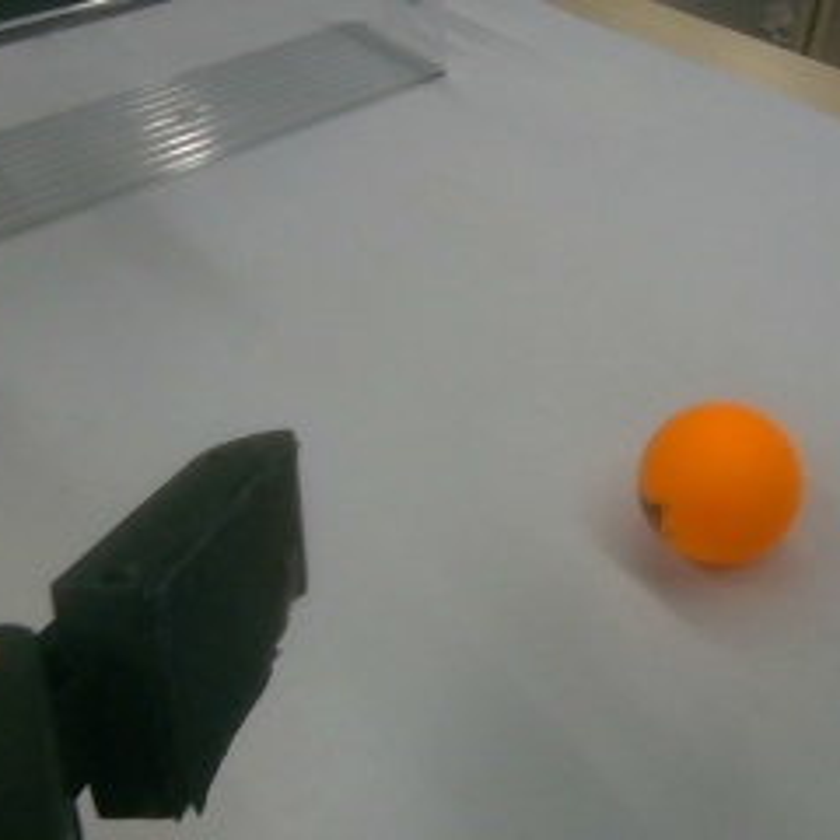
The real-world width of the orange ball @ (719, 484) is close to 40 millimetres.
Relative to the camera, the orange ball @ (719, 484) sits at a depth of 180 millimetres.
